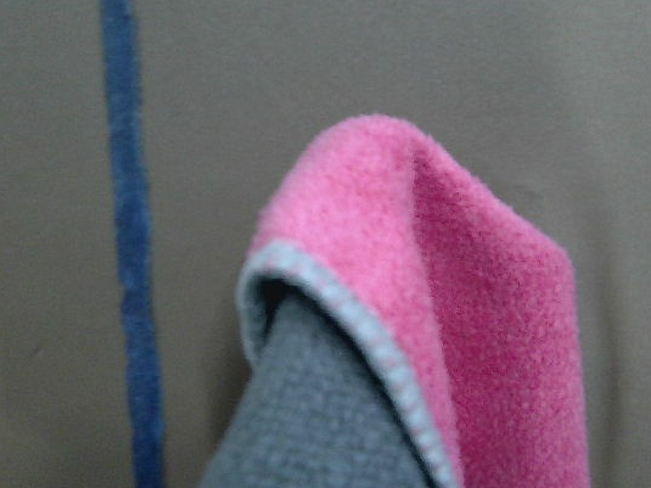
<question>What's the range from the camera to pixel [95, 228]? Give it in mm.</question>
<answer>156 millimeters from the camera.</answer>
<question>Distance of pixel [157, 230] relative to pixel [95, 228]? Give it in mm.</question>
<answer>The distance is about 17 millimeters.</answer>
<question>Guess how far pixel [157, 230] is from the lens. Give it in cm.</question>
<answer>It's roughly 15.6 centimeters from the lens.</answer>
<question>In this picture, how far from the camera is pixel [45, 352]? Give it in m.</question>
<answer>I'd say 0.161 meters.</answer>
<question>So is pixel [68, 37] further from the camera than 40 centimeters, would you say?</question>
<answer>nope</answer>
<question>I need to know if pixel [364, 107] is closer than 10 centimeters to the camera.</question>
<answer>nope</answer>
